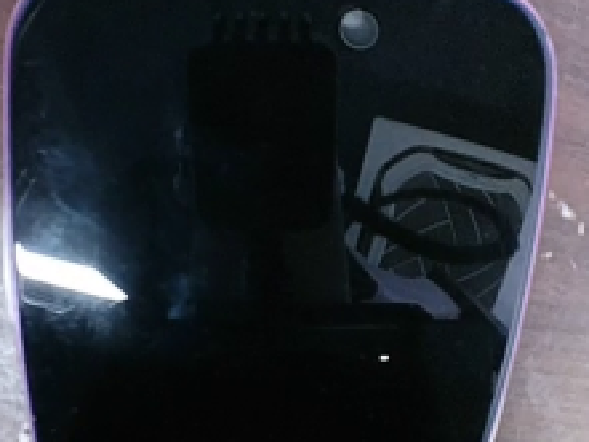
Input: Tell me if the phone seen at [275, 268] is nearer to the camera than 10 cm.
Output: Yes
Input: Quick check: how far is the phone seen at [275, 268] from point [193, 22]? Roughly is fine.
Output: I'd say 4 cm.
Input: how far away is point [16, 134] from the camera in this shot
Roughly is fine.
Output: I'd estimate 7 cm.
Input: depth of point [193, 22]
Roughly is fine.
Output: Approximately 7 cm.
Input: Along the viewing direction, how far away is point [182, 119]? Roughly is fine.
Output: Around 7 cm.
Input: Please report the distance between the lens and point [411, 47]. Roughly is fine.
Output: About 8 cm.
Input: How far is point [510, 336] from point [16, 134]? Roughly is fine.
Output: Somewhere around 9 cm.
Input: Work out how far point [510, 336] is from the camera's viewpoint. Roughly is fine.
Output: Point [510, 336] sits about 9 cm away.
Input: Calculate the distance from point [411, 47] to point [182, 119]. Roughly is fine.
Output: 4 cm
